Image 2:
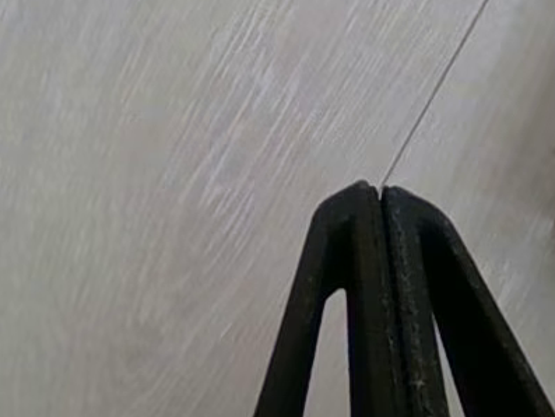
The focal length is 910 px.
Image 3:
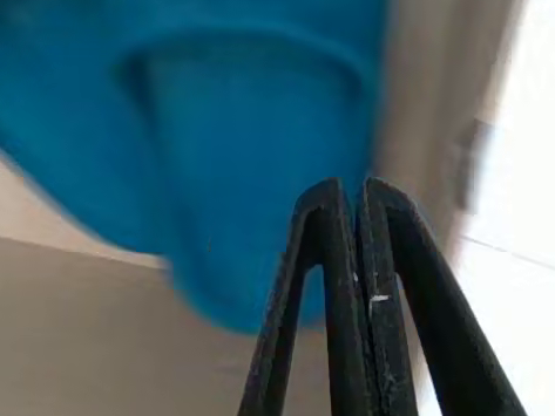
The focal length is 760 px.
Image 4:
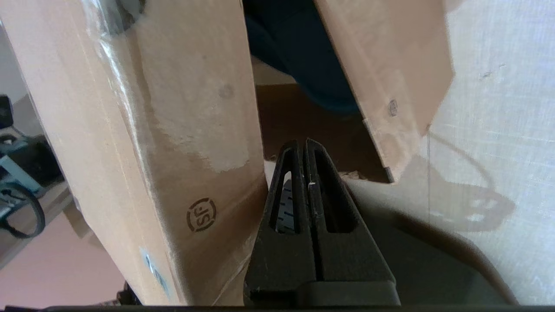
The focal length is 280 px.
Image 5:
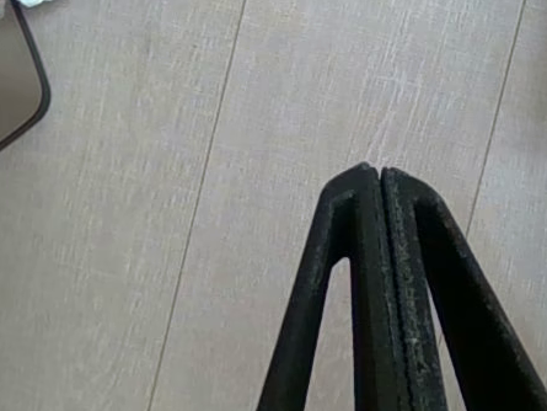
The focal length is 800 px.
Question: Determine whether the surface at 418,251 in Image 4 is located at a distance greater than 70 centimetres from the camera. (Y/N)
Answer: N

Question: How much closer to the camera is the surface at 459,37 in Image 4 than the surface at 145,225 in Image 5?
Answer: 36.3 centimetres

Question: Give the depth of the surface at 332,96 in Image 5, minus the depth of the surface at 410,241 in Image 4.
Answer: 11.7 centimetres

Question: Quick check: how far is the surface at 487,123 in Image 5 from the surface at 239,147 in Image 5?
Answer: About 17.4 centimetres

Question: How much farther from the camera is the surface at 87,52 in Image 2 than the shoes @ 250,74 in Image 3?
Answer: 7.4 centimetres

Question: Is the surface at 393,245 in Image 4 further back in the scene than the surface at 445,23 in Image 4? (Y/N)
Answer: Y

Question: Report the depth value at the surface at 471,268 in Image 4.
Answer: About 40.0 centimetres

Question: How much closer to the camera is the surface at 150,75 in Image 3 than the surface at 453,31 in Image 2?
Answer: 8.1 centimetres

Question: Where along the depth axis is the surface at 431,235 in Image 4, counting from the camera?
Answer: About 41.3 centimetres

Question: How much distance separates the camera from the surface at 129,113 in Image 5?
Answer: About 56.3 centimetres

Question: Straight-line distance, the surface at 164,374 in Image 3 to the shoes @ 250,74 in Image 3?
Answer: About 13.2 centimetres

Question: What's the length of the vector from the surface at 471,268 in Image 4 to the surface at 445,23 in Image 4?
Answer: About 36.1 centimetres

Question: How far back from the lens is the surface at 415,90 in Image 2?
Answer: About 38.6 centimetres

